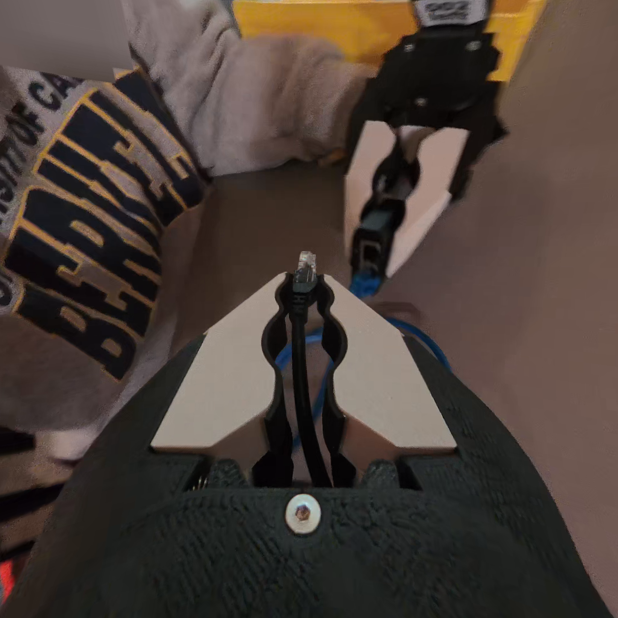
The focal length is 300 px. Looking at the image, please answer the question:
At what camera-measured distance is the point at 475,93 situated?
188 mm

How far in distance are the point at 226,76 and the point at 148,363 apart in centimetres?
32.7

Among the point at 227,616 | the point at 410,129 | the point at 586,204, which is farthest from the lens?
the point at 586,204

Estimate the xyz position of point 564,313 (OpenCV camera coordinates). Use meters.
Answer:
(0.200, 0.003, 0.240)

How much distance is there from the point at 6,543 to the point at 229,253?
1.081 meters

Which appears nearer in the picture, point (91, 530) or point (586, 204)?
point (91, 530)

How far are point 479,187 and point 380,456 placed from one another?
0.991 feet

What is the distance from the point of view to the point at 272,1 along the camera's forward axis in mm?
278

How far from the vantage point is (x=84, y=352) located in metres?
0.295

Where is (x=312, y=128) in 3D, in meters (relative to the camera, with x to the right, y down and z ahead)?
(0.003, -0.181, 0.301)

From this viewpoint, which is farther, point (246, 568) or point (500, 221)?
point (500, 221)

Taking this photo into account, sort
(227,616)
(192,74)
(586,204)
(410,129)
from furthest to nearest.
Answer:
(192,74) → (586,204) → (410,129) → (227,616)

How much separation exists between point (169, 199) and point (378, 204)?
0.856 feet

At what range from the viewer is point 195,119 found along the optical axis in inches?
13.06

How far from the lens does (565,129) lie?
0.901ft

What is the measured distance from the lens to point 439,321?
267 mm

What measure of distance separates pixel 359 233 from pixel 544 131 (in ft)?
0.765

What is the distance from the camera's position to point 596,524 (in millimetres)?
205

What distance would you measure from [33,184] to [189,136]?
0.160 metres

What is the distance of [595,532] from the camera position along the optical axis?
0.204m

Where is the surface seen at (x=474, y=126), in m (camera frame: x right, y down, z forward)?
(0.104, -0.115, 0.190)

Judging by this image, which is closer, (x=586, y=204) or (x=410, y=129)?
(x=410, y=129)

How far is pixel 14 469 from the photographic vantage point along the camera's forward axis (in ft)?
2.244
